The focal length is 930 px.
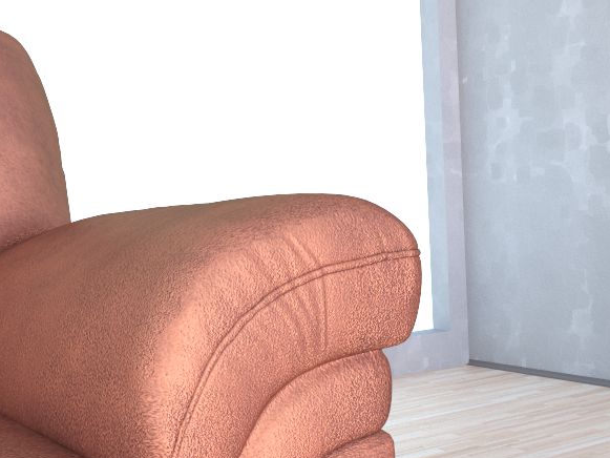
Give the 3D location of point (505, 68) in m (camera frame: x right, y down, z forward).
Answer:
(0.71, -0.56, 3.32)

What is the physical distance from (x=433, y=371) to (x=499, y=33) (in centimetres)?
124

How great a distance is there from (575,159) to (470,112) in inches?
20.7

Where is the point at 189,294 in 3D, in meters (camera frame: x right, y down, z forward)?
(-0.09, 0.05, 0.69)

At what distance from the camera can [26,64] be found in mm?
1402

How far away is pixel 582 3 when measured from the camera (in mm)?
3026

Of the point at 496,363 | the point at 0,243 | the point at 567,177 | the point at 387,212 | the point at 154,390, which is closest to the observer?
the point at 154,390

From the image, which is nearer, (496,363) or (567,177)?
(567,177)

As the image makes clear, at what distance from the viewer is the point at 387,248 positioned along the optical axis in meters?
0.78

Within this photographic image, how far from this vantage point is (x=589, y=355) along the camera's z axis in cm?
306

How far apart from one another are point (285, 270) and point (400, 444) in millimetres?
1756

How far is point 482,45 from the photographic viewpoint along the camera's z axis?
11.2 ft

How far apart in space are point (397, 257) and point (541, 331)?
258cm

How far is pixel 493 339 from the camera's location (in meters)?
3.43

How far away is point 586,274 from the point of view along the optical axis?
305cm

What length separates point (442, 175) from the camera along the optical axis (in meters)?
3.49

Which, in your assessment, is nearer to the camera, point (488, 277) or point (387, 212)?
point (387, 212)

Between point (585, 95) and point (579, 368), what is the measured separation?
35.4 inches

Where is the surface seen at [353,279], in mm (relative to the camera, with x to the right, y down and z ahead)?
(39, 42, 755)

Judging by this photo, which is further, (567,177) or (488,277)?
(488,277)

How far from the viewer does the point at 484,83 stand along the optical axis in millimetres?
3407

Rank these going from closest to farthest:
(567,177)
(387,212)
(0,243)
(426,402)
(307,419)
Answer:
(307,419) < (387,212) < (0,243) < (426,402) < (567,177)

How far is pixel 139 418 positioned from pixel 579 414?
7.15 ft
